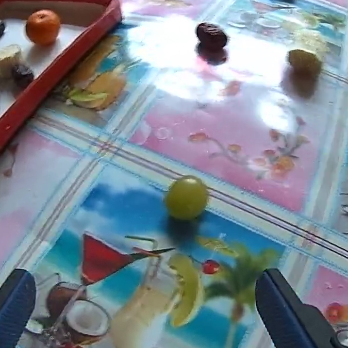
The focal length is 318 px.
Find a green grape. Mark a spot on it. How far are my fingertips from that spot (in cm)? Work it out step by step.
Where the fingertips would meet: pixel (146, 277), depth ≈ 12.9 cm
Green grape: pixel (185, 199), depth ≈ 16.9 cm
Ahead = object depth - fingertip depth = 16.9 - 12.9 = 4.0 cm
Right of the fingertips ≈ 2.1 cm
Down from the fingertips ≈ -3.1 cm
Straight-line distance = √(ahead² + right² + down²) = √(4.0² + 2.1² + (-3.1)²) = 5.5 cm
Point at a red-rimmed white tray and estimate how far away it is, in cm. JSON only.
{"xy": [3, 118], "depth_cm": 20.3}
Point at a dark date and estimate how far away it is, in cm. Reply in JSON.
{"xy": [210, 33], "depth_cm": 23.4}
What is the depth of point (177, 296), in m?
0.162
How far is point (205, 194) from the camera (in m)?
0.169
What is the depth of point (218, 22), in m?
0.269
